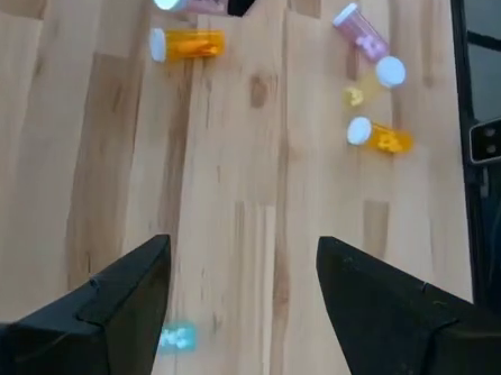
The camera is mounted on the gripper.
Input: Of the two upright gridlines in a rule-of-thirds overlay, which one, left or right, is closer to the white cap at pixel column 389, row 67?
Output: right
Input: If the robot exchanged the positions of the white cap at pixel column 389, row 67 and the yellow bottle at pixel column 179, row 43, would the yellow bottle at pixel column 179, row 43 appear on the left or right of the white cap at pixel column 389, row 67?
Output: right
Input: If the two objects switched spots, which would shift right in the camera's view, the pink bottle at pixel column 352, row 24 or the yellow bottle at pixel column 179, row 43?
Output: the yellow bottle
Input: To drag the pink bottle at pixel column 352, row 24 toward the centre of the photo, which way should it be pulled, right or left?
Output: left
